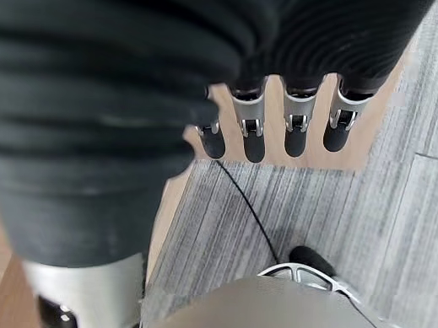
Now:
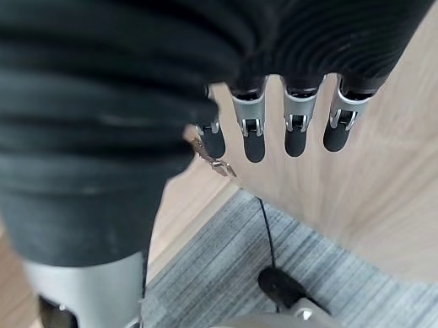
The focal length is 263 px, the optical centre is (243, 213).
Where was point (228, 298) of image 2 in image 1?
[225, 259]
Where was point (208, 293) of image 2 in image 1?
[206, 263]
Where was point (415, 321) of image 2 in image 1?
[387, 203]
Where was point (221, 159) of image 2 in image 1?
hidden
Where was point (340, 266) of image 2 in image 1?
[307, 188]
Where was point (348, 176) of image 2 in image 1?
hidden
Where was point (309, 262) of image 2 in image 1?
[280, 197]
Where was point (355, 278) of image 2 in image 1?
[324, 192]
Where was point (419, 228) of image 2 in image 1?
hidden
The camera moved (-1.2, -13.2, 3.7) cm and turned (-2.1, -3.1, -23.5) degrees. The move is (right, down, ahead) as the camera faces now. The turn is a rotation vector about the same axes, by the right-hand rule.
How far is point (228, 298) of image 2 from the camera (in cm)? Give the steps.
Same point in image 1: (225, 259)
Lens distortion: small
Without the rotation = (225, 259) rotated by (2.1, 3.1, 23.5) degrees = (224, 241)
Disparity in y = 241 - 298 = -57 px
Pixels from centre = 241 - 213 = 28 px
Depth = (focal length * move down - pixels from centre * move ahead) / disparity = (263 * (-13.2) - 28 * 3.7) / (-57) = (-3471.6 - 103.6) / (-57) = -3575.2 / (-57) = 62.7 cm
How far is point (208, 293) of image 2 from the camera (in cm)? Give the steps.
Same point in image 1: (206, 263)
Lens distortion: small
Without the rotation = (206, 263) rotated by (2.1, 3.1, 23.5) degrees = (206, 237)
Disparity in y = 237 - 293 = -56 px
Pixels from centre = 237 - 213 = 24 px
Depth = (focal length * move down - pixels from centre * move ahead) / disparity = (263 * (-13.2) - 24 * 3.7) / (-56) = (-3471.6 - 88.8) / (-56) = -3560.4 / (-56) = 63.6 cm
